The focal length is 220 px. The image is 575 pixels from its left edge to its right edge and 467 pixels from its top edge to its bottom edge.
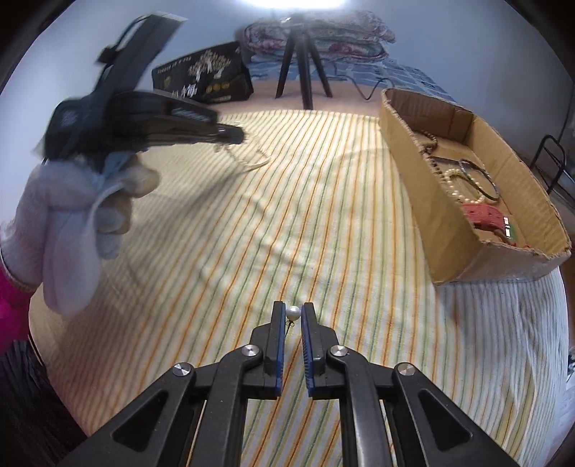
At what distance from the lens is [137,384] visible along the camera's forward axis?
4.35 inches

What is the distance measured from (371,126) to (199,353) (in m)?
0.333

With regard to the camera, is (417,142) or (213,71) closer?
(417,142)

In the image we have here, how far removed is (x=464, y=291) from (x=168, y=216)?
27.1 centimetres

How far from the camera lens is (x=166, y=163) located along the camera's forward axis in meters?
0.257

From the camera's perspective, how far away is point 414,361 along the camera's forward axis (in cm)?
11.0

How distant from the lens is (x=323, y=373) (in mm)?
69

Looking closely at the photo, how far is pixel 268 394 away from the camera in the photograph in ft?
0.208

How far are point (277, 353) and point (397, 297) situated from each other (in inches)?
3.84

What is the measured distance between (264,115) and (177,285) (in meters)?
0.286

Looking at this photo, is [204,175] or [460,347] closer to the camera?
[460,347]

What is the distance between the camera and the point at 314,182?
20.1 cm

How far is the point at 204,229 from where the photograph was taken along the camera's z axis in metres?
0.182

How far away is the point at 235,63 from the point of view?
0.319 m

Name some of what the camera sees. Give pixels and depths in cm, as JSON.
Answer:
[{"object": "open cardboard box", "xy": [463, 223], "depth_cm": 9.2}, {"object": "single pearl earring", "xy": [294, 313], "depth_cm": 11.8}, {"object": "striped cloth", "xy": [323, 223], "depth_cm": 17.4}]

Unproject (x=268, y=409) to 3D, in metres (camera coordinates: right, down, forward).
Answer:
(-0.012, 0.094, 0.104)

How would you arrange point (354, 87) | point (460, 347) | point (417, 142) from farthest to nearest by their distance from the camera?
point (354, 87) > point (417, 142) > point (460, 347)

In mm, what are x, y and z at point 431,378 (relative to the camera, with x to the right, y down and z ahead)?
(90, 82, 101)
